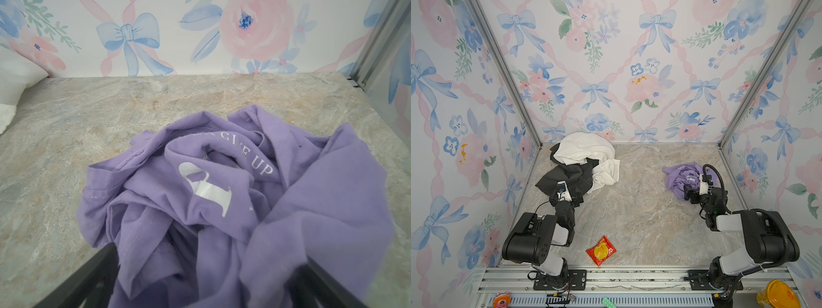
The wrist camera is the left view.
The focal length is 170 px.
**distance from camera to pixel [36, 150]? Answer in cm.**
~25.9 cm.

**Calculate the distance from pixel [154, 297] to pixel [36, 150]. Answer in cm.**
~29.2 cm.

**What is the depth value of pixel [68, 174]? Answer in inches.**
~8.9 in.

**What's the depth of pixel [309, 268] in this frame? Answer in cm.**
~7.4 cm.

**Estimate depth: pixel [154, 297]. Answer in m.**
~0.105 m.

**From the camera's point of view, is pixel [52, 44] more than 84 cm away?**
No.

